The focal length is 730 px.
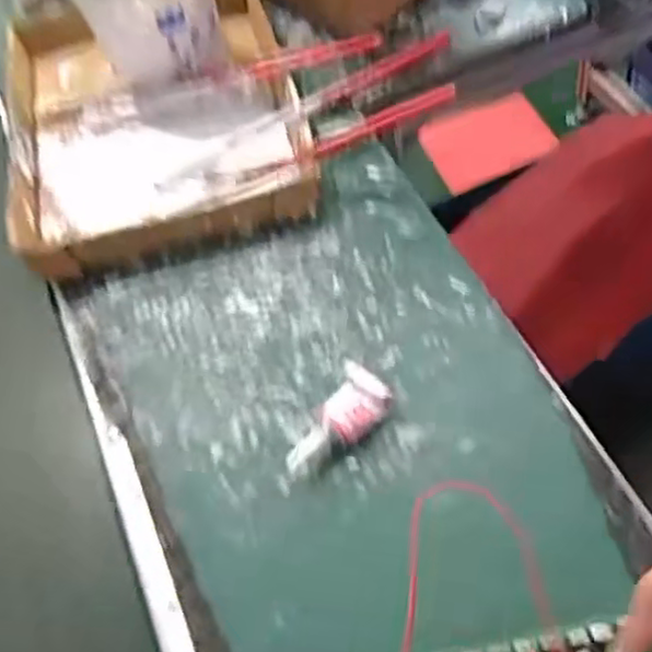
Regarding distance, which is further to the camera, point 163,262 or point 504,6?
point 504,6

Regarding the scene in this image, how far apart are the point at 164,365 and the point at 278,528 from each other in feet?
0.499

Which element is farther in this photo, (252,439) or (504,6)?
(504,6)

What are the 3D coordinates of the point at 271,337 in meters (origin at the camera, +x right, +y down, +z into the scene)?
(-0.036, 0.009, 0.537)

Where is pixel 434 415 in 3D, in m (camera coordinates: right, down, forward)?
(0.073, 0.059, 0.473)

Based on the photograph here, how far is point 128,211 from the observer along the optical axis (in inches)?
26.07

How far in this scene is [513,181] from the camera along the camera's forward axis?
1.214m

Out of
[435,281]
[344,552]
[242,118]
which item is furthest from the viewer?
[242,118]

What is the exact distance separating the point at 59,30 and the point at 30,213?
0.776 feet

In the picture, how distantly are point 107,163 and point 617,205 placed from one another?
83.6cm

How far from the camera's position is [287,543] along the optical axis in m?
0.439

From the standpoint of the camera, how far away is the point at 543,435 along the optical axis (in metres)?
0.458

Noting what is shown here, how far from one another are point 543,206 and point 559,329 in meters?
0.209

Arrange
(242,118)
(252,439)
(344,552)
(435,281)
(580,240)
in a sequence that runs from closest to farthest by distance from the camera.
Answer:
(344,552) → (252,439) → (435,281) → (242,118) → (580,240)

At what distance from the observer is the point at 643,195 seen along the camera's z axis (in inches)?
46.01

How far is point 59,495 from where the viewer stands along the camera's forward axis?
23.20 inches

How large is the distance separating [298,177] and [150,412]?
0.208 metres

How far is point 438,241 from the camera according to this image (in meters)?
0.568

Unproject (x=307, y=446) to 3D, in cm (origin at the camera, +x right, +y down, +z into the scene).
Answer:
(-1.0, 7.6, 45.9)

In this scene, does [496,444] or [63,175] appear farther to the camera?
[63,175]

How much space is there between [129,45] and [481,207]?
685mm

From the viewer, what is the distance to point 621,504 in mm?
420

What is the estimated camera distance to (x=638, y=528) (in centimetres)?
41.1
